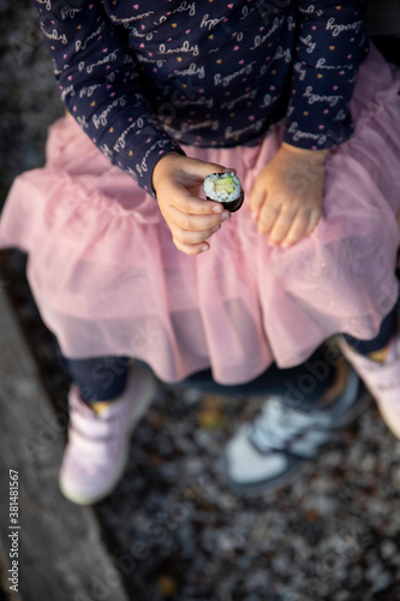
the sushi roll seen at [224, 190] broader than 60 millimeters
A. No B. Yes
A.
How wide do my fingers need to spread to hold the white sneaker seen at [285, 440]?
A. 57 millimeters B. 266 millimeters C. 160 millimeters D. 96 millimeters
D.
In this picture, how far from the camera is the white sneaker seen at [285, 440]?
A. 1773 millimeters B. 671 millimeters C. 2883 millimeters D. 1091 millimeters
D.
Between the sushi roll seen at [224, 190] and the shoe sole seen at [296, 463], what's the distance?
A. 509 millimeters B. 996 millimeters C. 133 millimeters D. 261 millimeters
A.
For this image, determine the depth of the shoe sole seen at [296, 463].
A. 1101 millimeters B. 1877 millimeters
A.
